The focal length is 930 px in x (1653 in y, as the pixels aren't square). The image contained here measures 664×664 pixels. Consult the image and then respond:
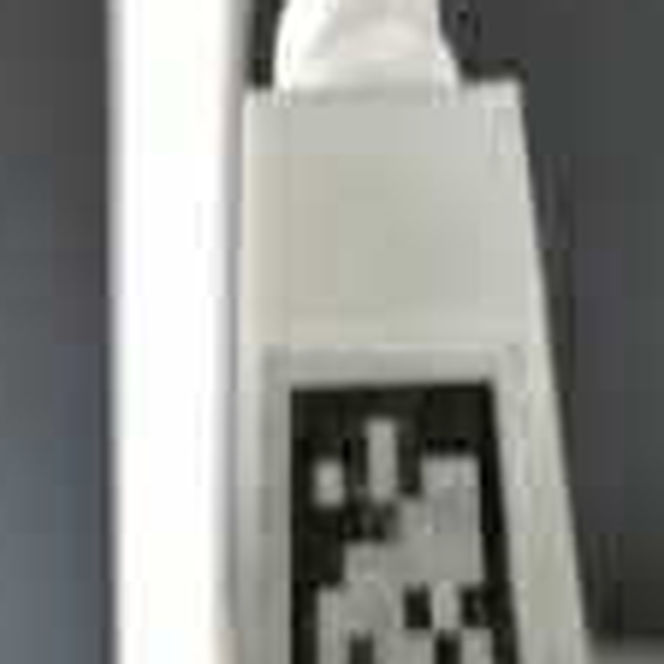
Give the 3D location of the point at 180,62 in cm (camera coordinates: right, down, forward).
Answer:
(-3.3, -3.3, 20.3)

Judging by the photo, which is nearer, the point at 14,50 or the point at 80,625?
the point at 14,50

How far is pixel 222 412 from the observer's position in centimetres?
21.9

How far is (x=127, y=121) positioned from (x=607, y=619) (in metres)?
0.142

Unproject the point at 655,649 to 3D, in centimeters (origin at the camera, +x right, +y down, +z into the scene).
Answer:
(8.6, 4.7, 24.7)

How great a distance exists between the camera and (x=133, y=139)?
207mm

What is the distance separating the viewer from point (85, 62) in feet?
0.752

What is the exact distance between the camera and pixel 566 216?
22.7 cm

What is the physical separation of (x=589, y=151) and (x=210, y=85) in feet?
0.297

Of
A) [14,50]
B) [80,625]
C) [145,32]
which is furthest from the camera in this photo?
[80,625]

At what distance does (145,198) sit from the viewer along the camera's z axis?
210 mm

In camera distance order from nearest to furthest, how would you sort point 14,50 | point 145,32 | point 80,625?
point 145,32
point 14,50
point 80,625

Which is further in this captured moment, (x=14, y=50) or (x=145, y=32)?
(x=14, y=50)

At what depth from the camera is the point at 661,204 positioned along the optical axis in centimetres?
22.4

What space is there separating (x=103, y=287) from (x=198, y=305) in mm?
38

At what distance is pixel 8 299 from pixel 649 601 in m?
0.172

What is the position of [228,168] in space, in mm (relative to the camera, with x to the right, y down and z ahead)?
(-23, -20, 208)

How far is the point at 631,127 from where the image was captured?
0.221 m

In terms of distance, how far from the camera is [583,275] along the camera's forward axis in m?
0.229

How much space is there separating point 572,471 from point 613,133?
50mm

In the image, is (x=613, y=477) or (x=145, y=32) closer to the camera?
(x=145, y=32)

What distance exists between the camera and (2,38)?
229mm

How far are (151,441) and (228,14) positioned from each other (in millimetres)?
60
